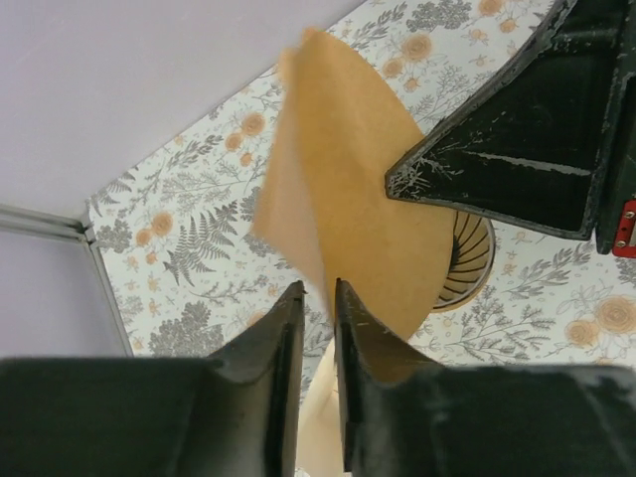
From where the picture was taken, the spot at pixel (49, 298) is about 0.602 meters away.
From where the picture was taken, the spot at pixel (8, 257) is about 0.578 meters away.
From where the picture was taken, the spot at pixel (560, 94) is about 0.121 meters away.
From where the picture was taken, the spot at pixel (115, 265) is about 0.639 meters away.
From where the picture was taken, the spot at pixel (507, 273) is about 0.457 meters away.
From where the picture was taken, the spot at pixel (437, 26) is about 0.530 meters away.
